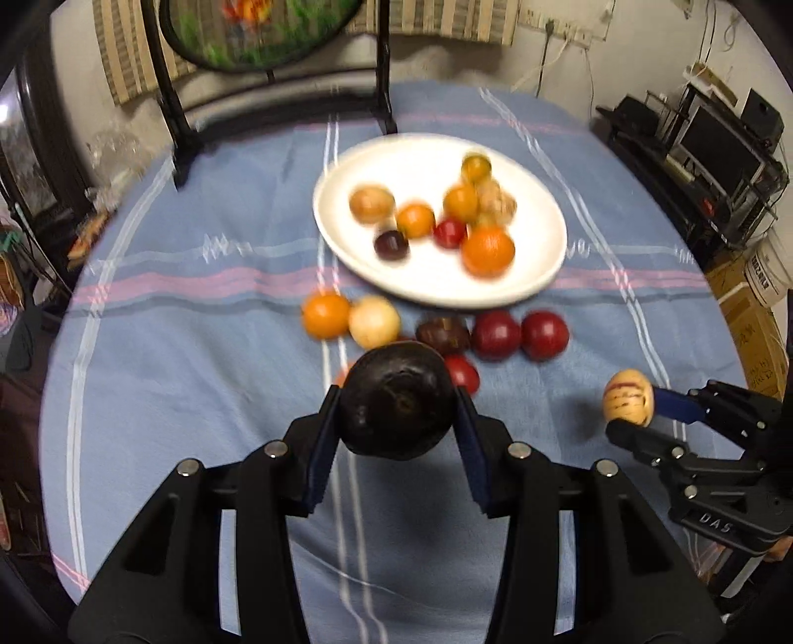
Q1. Ignore everything else; how wide is the orange near (x=488, y=249)?
a. 23 mm
b. 41 mm
c. 7 mm
d. 12 mm
A1. b. 41 mm

Q2. Say the depth of the white plate.
a. 113 mm
b. 196 mm
c. 339 mm
A2. c. 339 mm

Q3. The black stand near (x=191, y=141) — depth?
a. 358 mm
b. 560 mm
A3. a. 358 mm

